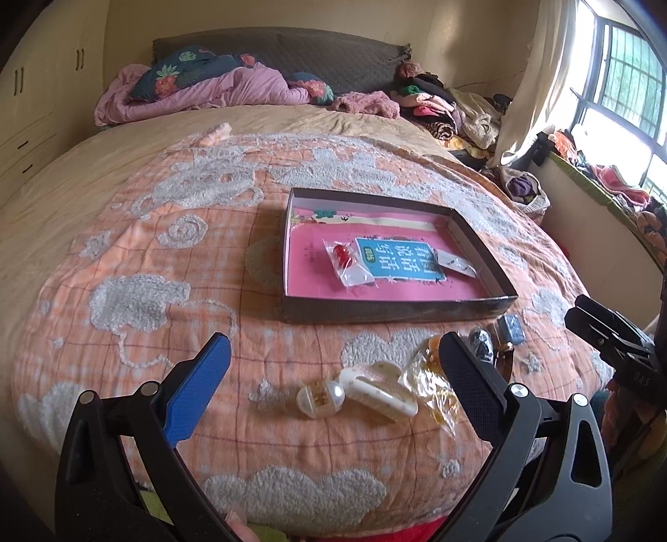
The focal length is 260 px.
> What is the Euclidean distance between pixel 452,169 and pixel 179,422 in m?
around 0.89 m
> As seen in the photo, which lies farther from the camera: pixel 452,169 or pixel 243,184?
pixel 452,169
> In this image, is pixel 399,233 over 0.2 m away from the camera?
yes
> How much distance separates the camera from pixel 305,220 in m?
around 0.39 m
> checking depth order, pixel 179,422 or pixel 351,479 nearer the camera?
pixel 179,422
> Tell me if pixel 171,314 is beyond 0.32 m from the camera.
no
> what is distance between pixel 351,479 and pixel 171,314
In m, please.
around 0.23 m
